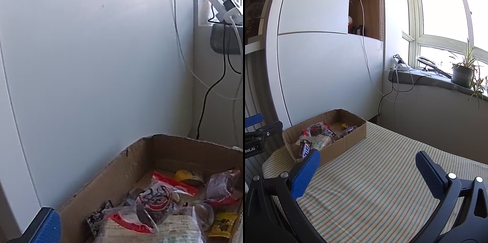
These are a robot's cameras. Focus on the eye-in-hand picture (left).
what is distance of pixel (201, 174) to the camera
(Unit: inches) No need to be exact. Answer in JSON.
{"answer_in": 16}
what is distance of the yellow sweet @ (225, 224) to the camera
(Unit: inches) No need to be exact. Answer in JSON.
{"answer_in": 12}
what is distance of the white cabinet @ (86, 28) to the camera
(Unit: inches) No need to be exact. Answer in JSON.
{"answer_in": 13}
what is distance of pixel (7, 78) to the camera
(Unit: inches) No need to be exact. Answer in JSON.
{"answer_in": 9}
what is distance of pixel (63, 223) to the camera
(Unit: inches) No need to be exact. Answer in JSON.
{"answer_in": 11}
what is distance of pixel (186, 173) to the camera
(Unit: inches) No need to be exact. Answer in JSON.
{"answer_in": 15}
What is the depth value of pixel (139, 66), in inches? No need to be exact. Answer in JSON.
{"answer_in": 18}
